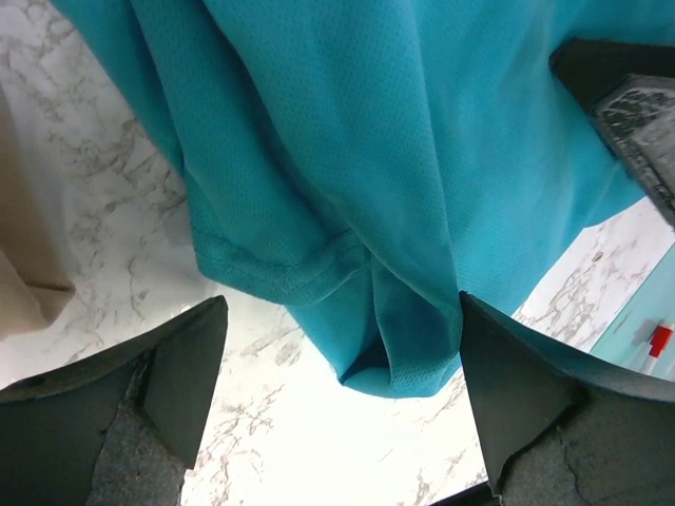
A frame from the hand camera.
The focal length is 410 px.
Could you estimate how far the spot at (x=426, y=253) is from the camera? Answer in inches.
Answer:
5.2 in
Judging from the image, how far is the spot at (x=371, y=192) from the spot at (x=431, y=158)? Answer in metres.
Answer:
0.020 m
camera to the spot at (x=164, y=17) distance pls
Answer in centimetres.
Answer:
9.3 cm
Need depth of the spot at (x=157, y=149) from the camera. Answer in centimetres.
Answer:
12.7 cm
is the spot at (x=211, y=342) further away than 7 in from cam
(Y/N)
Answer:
N
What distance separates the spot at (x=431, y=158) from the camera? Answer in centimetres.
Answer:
11.7 cm
